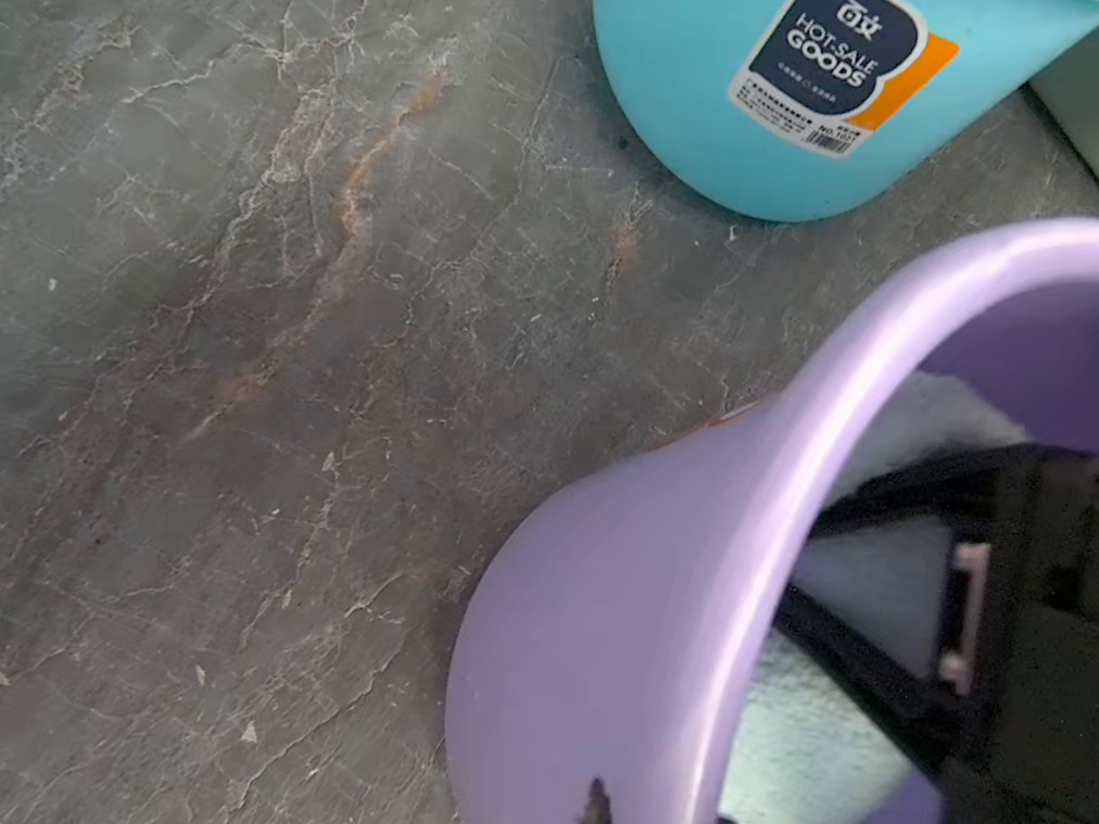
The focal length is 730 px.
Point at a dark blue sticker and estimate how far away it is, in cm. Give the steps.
Pixel: (842, 40)
Edge pixels: (785, 10), (883, 77)
Apparent size = sqrt((883 - 785)**2 + (77 - 10)**2) = 119 px
Real size ~ 3.8 cm
Distance = focal length * real size / apparent size = 730 * 3.8 / 119 = 23.3 cm
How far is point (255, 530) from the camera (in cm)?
25.4
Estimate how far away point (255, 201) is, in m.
0.28
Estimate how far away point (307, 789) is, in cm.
24.4
